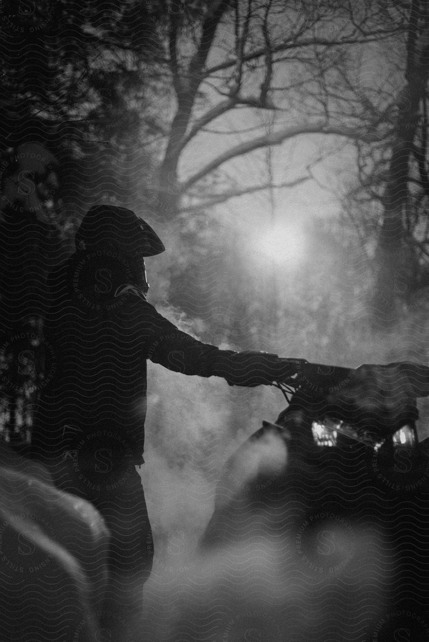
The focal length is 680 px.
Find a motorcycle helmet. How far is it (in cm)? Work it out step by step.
Position in the image: (118, 231)
Edges: (81, 221), (163, 243)
Size in pixels = sqrt((163 - 81)^2 + (243 - 221)^2) = 85 px
Physical size ≈ 32.6 cm
Depth = focal length * physical size / size in pixels = 680 * 32.6 / 85 = 260.8 cm
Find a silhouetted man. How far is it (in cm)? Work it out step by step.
Position in the image: (115, 378)
Edges: (115, 600), (118, 208)
Size in pixels = sqrt((118 - 115)^2 + (600 - 208)^2) = 392 px
Physical size ≈ 147.1 cm
Depth = focal length * physical size / size in pixels = 680 * 147.1 / 392 = 255.2 cm
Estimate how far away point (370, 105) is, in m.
2.795
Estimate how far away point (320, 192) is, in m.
2.721
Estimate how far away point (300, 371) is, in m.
2.547
